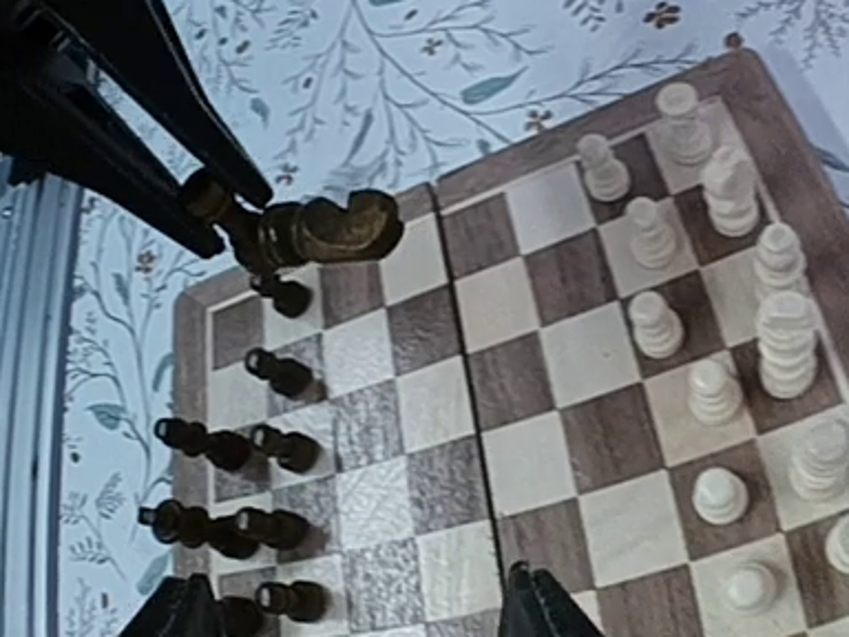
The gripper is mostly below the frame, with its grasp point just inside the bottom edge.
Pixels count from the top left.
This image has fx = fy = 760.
- the dark pawn at x=292, y=450 less than 8cm from the end effector fingertips
Yes or no?
- No
- Tell me how much farther the gripper must advance to line up with the board at x=496, y=425. (Unit: cm)
- 13.2cm
- For the next grasp on the board at x=496, y=425, shift left or shift right?
- Right
